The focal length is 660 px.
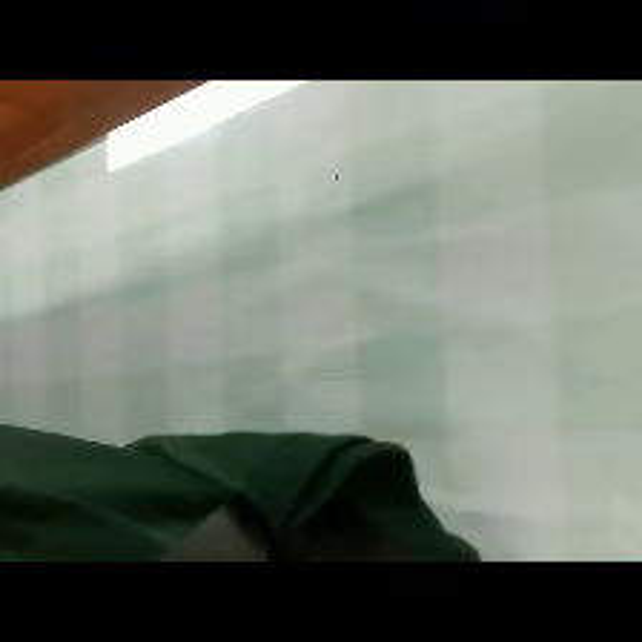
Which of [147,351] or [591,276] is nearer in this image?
[591,276]

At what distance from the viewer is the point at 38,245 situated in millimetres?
425

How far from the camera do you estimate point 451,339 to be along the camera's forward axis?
0.802 feet

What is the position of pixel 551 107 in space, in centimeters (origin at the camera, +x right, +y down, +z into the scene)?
(9.4, -8.6, 22.6)

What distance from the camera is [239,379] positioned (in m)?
0.311

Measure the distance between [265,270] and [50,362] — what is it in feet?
0.593

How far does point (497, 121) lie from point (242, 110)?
0.419 ft

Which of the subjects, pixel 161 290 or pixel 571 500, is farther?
pixel 161 290

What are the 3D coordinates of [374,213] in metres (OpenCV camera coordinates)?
(0.039, -0.058, 0.268)

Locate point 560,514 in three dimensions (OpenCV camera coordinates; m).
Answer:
(0.094, 0.053, 0.219)

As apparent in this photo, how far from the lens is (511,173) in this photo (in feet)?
0.766

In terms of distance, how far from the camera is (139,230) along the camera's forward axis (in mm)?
362

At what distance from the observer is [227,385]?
12.42 inches

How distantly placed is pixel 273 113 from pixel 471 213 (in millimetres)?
112

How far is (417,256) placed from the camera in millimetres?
255

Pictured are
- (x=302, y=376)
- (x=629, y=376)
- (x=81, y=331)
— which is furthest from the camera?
(x=81, y=331)

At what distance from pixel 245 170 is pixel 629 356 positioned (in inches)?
7.38

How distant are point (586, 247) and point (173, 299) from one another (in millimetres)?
200

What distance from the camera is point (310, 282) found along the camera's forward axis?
287 mm

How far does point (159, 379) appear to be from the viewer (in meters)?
0.347

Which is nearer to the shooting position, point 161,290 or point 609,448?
point 609,448

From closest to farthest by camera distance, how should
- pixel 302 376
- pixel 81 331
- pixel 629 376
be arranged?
pixel 629 376 < pixel 302 376 < pixel 81 331

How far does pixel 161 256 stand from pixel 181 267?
1.7 centimetres
